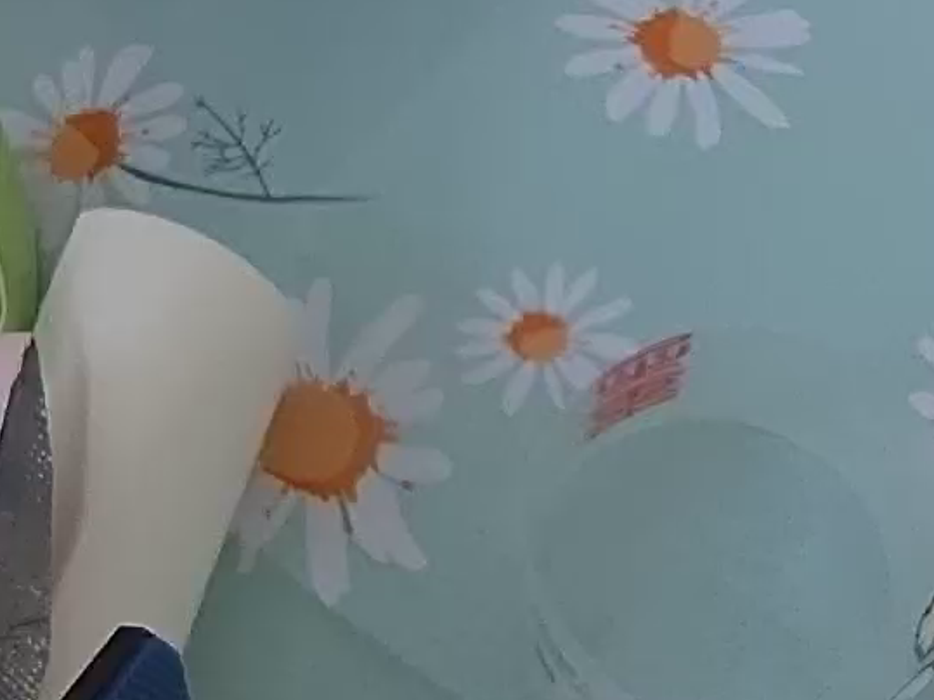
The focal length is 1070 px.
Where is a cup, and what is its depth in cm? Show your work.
Location: (737, 596)
Opposite edges: (529, 606), (902, 513)
Size in pixels = √((902 - 529)² + (606 - 513)²) = 384 px
Actual size ≈ 8.3 cm
Depth = focal length · actual size / size in pixels = 1070 · 8.3 / 384 = 23.1 cm
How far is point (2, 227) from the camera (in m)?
0.206
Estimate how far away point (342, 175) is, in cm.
25.0
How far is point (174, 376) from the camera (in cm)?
17.4
